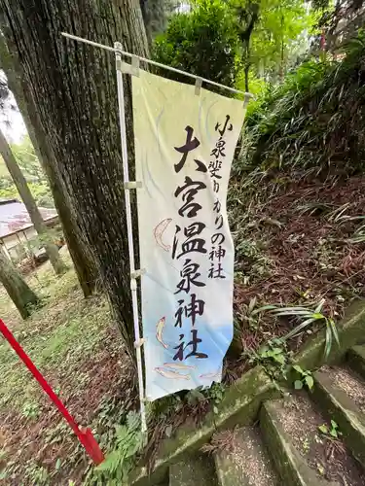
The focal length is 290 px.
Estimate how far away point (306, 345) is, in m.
1.62
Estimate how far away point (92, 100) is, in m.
1.18
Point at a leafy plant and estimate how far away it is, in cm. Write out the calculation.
Location: (309, 321)
Edge pixels: (273, 309), (338, 336)
Apparent span = √((338 − 273)² + (336 − 309)²) = 70 px
Physical span ≈ 40.0 cm
Distance = focal length × physical span / apparent span = 290 × 40.0 / 70 = 165.7 cm
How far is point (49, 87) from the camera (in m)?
1.18
